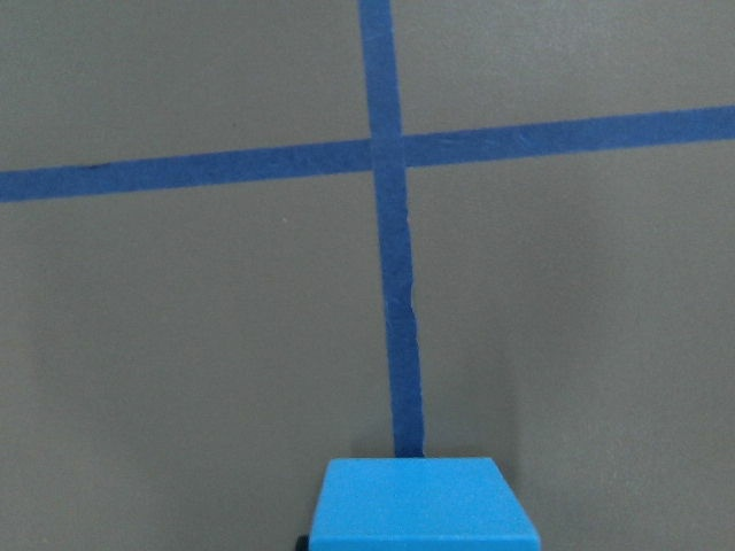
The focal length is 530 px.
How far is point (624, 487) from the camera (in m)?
0.166
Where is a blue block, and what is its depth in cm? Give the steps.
Location: (379, 504)
Edge pixels: (318, 504), (519, 504)
Size in pixels = 519 - 318 = 201 px
Actual size ~ 5.0 cm
Depth = focal length * actual size / size in pixels = 530 * 5.0 / 201 = 13.2 cm
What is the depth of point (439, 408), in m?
0.169
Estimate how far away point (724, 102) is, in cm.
16.1
